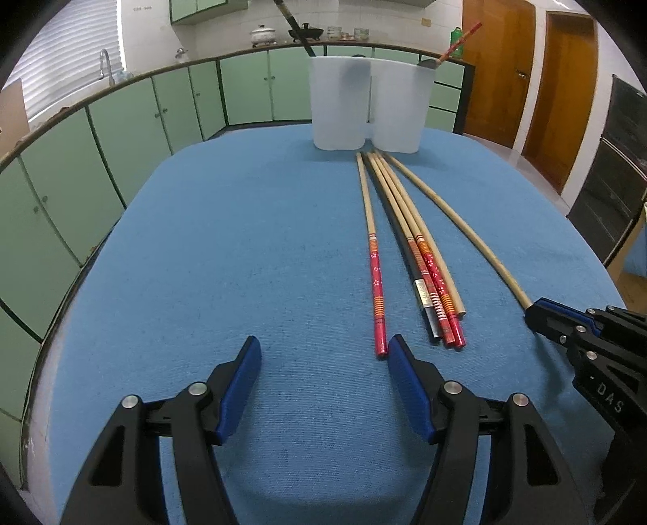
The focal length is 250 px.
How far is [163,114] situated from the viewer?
107.1cm

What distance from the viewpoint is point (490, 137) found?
6.546 ft

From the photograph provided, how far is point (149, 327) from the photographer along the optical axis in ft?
0.43

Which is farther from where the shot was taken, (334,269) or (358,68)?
(358,68)

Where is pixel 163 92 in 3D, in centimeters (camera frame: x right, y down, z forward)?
(-100.2, -114.2, 99.2)

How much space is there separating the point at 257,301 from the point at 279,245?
0.05 m

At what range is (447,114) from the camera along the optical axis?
5.105 feet

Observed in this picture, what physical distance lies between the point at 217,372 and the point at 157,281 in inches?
4.40

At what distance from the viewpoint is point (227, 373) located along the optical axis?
0.08 meters

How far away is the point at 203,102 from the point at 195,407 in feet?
7.19

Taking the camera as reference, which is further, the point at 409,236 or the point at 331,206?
the point at 331,206

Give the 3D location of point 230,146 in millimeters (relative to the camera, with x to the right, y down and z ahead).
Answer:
(-135, -185, 309)

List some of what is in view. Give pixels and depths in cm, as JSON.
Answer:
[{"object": "red-ended chopstick", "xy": [375, 279], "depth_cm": 15.0}]

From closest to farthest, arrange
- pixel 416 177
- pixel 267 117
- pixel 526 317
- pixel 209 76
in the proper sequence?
pixel 526 317
pixel 416 177
pixel 209 76
pixel 267 117

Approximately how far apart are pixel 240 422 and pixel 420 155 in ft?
1.11

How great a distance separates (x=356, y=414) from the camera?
0.337 feet

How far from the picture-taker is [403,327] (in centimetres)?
13.2

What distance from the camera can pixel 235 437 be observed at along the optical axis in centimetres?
9.4
